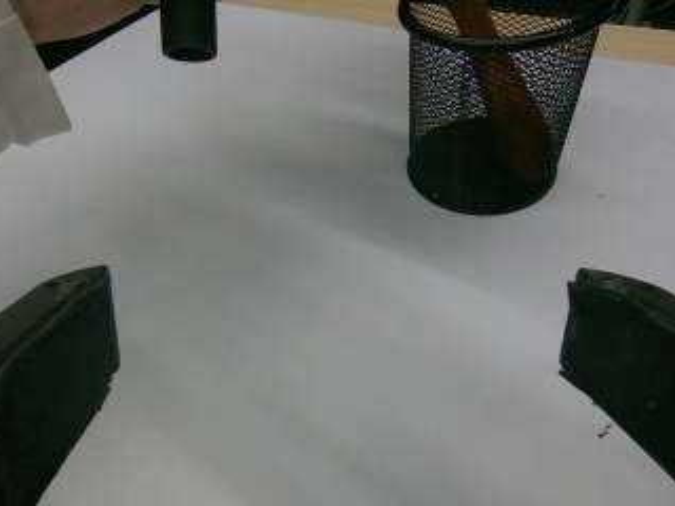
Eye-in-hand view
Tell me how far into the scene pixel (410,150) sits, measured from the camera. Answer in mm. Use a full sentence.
Pixel (410,150) has a depth from the camera of 274 millimetres.
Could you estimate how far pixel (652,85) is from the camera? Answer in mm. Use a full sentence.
Pixel (652,85) sits 313 millimetres from the camera.
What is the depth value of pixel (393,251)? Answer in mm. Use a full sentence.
The distance from the camera to pixel (393,251) comes out to 246 millimetres.
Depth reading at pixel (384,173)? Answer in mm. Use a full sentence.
The range from the camera to pixel (384,173) is 287 millimetres.
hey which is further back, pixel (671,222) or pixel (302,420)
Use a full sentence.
Of pixel (671,222) and pixel (302,420), the one sitting further away is pixel (671,222).
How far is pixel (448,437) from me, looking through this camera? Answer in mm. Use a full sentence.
In this image, the depth of pixel (448,437) is roughly 183 millimetres.
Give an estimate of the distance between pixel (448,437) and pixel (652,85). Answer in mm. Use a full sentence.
Between pixel (448,437) and pixel (652,85), the distance is 274 millimetres.
